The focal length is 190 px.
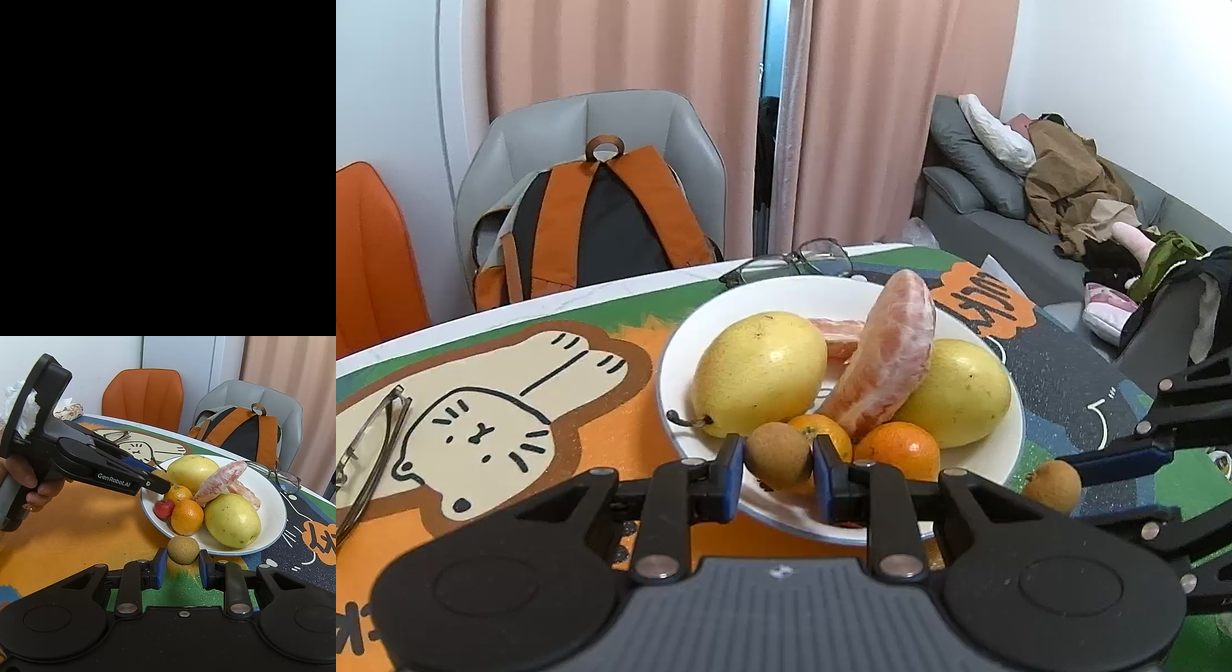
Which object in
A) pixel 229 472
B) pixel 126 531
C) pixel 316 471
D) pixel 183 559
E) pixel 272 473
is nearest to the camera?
pixel 183 559

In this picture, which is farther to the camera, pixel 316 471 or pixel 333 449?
pixel 316 471

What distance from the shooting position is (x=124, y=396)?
990 mm

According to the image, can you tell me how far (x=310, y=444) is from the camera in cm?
106.0

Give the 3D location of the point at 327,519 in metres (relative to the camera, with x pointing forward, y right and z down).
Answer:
(0.278, 0.306, 0.030)

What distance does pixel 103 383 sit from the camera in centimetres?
90.9

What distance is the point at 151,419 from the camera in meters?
1.045

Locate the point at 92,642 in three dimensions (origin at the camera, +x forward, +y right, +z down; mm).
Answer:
(38, -21, 36)

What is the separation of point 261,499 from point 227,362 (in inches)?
39.12

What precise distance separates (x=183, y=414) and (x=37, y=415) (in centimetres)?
105.6

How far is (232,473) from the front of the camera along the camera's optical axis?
20.2cm

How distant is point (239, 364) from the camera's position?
1.031 meters

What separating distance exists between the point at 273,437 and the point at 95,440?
591mm

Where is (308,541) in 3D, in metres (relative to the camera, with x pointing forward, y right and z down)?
(0.242, 0.222, 0.059)

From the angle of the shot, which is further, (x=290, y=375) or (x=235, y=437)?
(x=290, y=375)

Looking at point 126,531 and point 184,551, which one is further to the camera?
point 126,531

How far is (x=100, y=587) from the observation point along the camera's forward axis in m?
0.076

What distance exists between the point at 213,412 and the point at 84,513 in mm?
667

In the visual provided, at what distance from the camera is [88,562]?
213 mm

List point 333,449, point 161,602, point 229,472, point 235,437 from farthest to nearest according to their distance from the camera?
point 333,449
point 235,437
point 229,472
point 161,602

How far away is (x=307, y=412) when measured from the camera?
0.961 meters

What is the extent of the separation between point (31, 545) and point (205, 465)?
10.88 inches

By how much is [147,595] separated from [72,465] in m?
0.147
